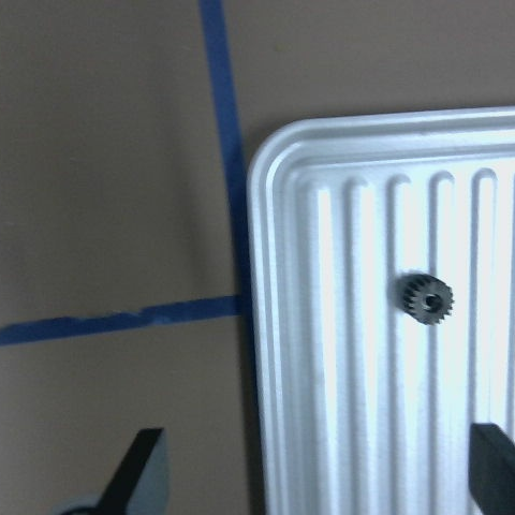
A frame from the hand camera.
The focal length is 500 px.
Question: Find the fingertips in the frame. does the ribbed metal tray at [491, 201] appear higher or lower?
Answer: Higher.

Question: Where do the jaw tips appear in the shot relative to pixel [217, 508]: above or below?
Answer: Above.

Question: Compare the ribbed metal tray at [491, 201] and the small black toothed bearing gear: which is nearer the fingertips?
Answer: The small black toothed bearing gear.

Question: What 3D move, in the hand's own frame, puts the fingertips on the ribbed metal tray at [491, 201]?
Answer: Right 8.7 cm, up 7.8 cm and forward 7.8 cm.

